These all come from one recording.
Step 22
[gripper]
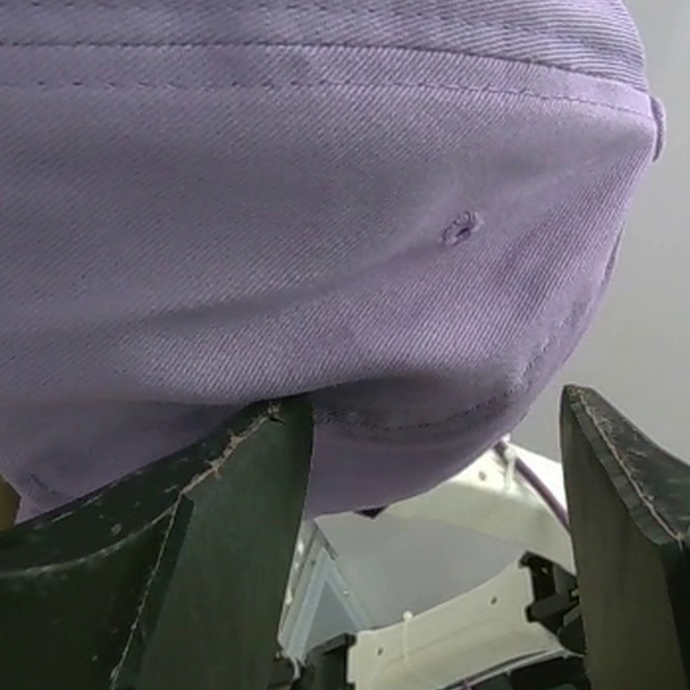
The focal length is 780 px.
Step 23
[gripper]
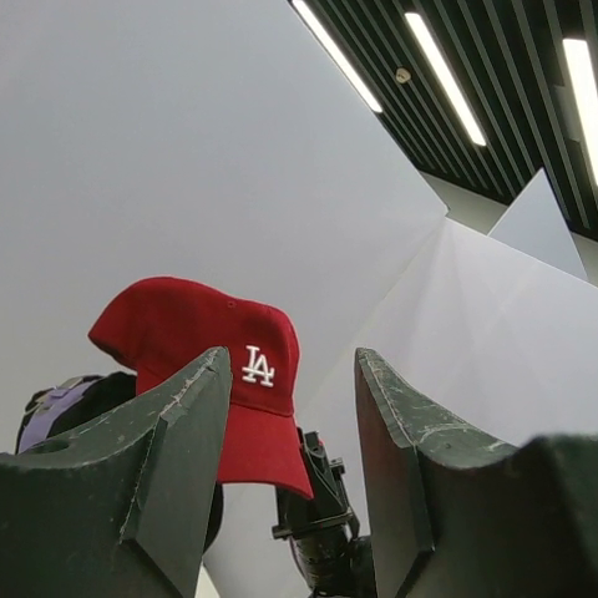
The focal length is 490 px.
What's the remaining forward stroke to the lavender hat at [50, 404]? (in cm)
13.8
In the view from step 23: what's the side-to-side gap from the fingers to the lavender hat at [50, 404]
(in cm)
24.5 to the left
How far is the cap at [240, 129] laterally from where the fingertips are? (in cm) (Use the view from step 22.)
2.6 to the left
